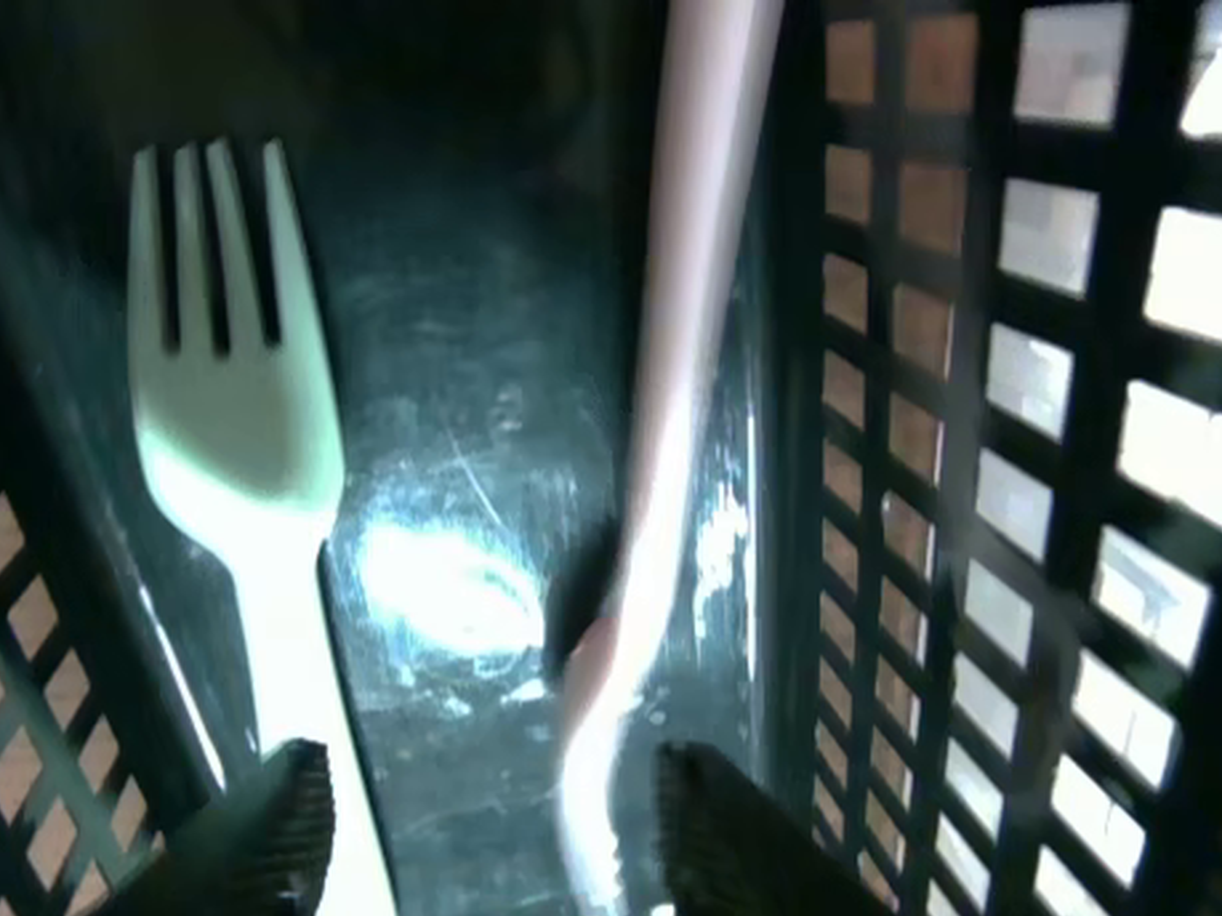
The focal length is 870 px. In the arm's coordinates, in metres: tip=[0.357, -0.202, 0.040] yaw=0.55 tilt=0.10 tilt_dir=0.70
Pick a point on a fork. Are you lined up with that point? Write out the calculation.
Fork: pixel (240, 440)
Going straight down, the gripper lands at: (451, 574)
Gap right in the picture ≈ -0.027 m
Gap up in the picture ≈ 0.028 m
Picture right, in the arm's axes = (cos(yaw), sin(yaw)) = (cos(0.55), sin(0.55)) = (0.853, 0.523)
Picture up, in the arm's axes = (-sin(yaw), cos(yaw)) = (-0.523, 0.853)
Move = gap right * picture right + gap up * picture up = -0.027 * (0.853, 0.523) + 0.028 * (-0.523, 0.853) = (-0.038, 0.010) m
Target = tip + move = (0.357, -0.202) + (-0.038, 0.010) = (0.319, -0.192) m
Distance to move = sqrt((-0.038)^2 + 0.010^2) = 0.039 m
Lined up (within 0.02 m)? 0.039 >= 0.02, so no
